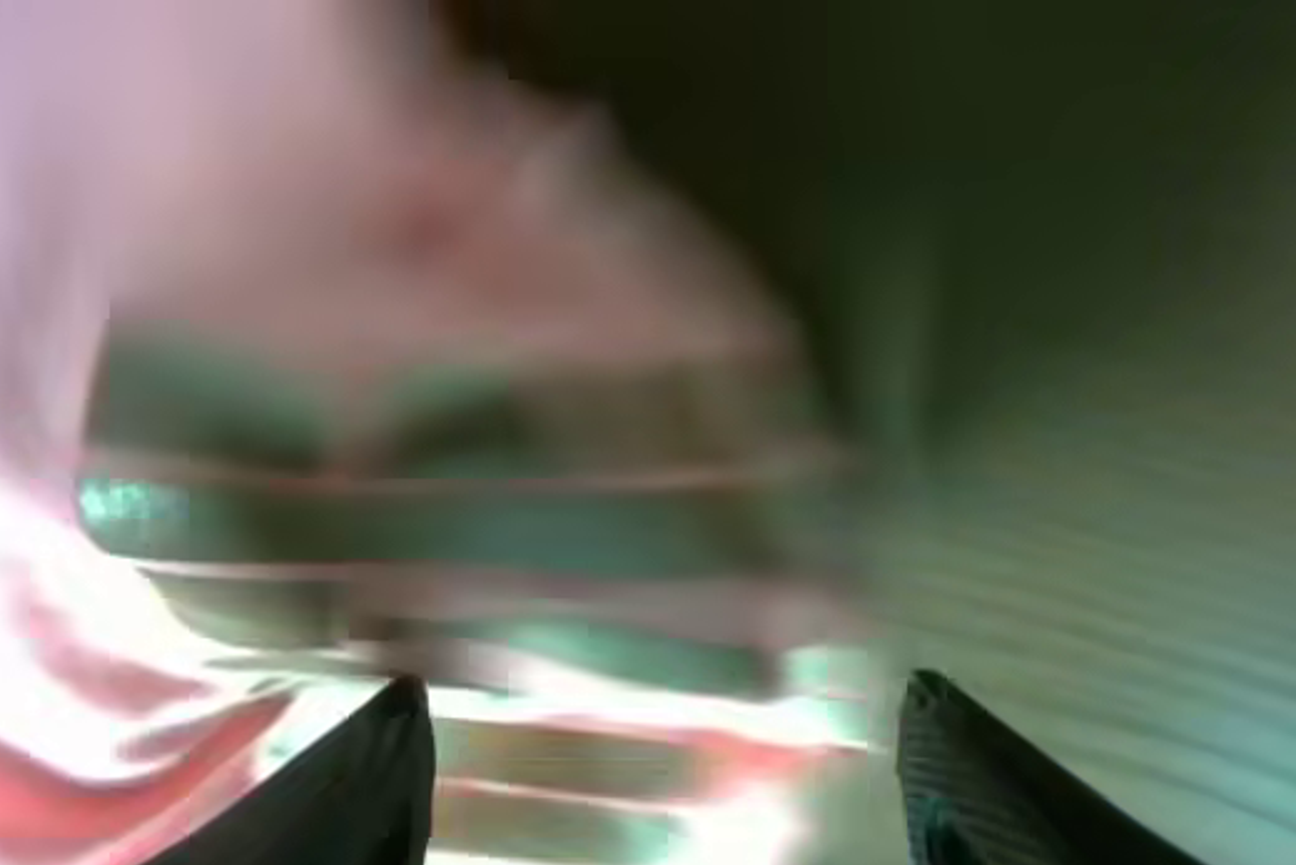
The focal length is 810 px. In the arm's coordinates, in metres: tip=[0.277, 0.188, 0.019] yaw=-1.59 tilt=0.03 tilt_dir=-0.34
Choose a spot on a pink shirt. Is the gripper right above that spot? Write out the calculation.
Pink shirt: pixel (21, 624)
Where the gripper would land: (659, 589)
Error right in the picture: about -0.102 m
Error up in the picture: about -0.007 m
Picture right, in the arm's axes = (cos(yaw), sin(yaw)) = (cos(-1.59), sin(-1.59)) = (-0.019, -1.000)
Picture up, in the arm's axes = (-sin(yaw), cos(yaw)) = (1.000, -0.019)
Move = error right * picture right + error up * picture up = -0.102 * (-0.019, -1.000) + (-0.007) * (1.000, -0.019) = (-0.005, 0.102) m
New position = tip + move = (0.277, 0.188) + (-0.005, 0.102) = (0.272, 0.290) m
Distance to move = sqrt((-0.005)^2 + 0.102^2) = 0.102 m
Lined up (within 0.02 m)? 0.102 >= 0.02, so no
